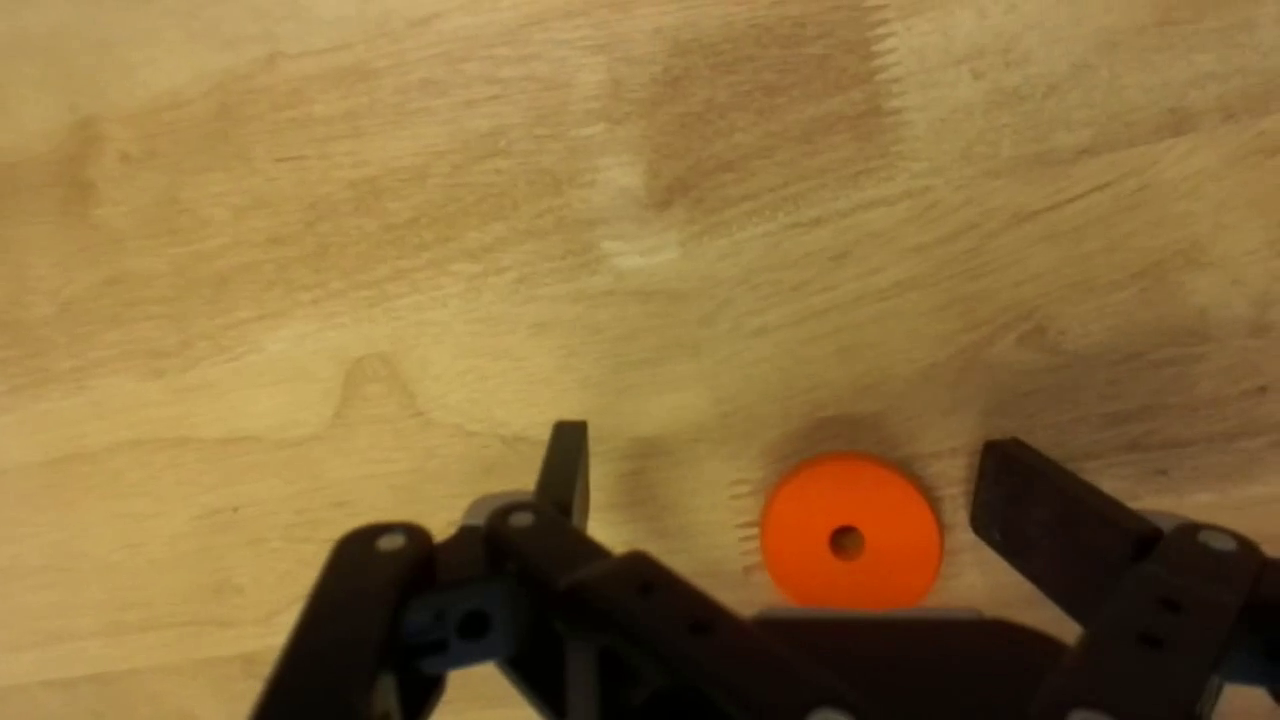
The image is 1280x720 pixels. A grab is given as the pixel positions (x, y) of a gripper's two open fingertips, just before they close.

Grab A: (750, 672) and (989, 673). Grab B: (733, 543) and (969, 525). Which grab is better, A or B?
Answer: B

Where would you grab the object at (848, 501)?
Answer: [[712, 547], [984, 489]]

